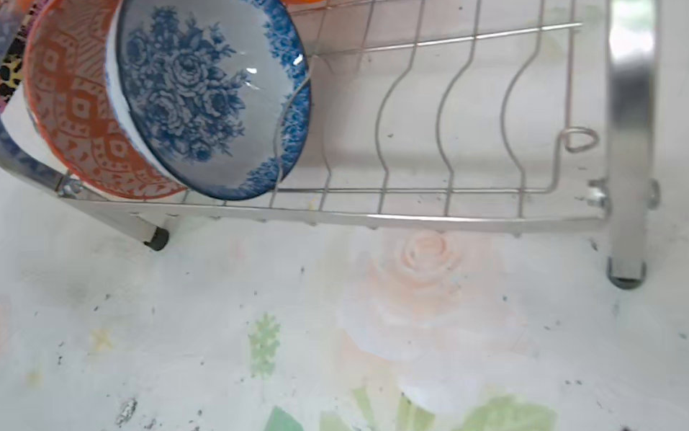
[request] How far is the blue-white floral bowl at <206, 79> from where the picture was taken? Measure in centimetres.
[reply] 29.1 cm
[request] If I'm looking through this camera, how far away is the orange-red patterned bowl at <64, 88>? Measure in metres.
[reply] 0.292 m
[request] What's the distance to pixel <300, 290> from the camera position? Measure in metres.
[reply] 0.302 m
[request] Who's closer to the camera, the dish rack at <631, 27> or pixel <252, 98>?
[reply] the dish rack at <631, 27>
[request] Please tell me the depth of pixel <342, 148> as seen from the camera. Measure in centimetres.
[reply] 32.7 cm
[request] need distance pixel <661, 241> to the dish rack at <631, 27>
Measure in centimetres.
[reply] 14.2 cm
